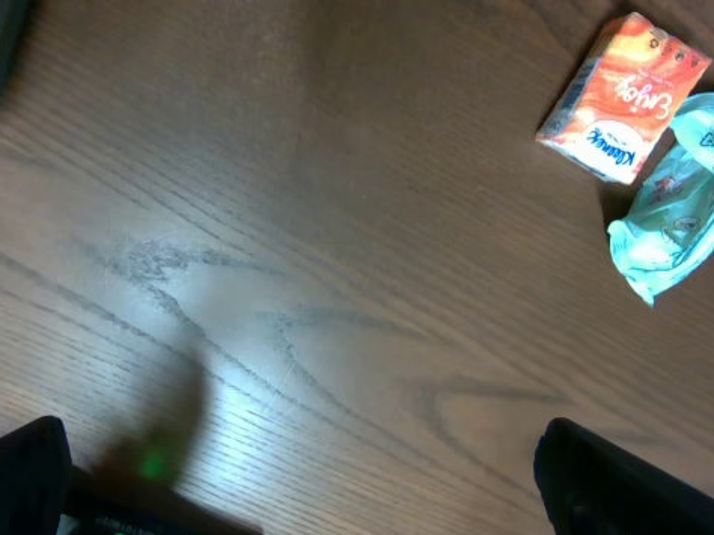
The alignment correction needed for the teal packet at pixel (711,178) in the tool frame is 22.6 cm to the right and 0.1 cm up.
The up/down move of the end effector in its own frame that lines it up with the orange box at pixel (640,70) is 5.5 cm up.
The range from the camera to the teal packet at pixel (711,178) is 26.6 cm.
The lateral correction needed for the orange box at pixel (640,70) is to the right.
